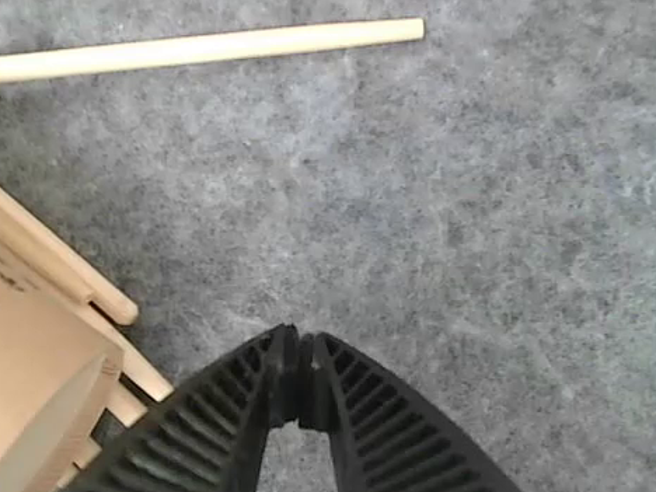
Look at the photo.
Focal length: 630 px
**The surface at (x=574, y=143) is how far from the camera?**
The surface at (x=574, y=143) sits about 139 millimeters away.

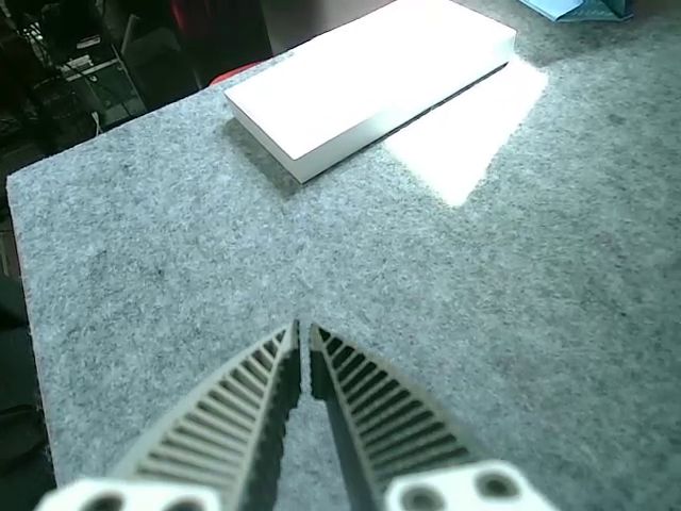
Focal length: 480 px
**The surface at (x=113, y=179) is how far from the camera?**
The surface at (x=113, y=179) sits about 343 millimeters away.

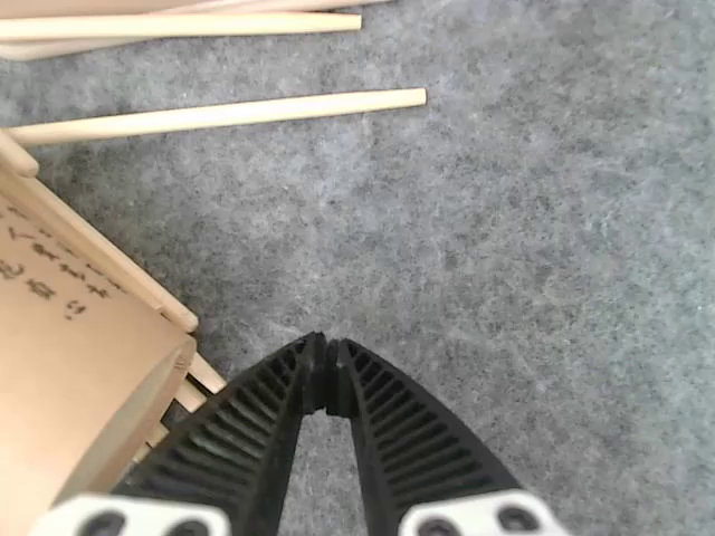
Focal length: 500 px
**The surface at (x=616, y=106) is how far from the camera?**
The surface at (x=616, y=106) sits about 142 millimeters away.

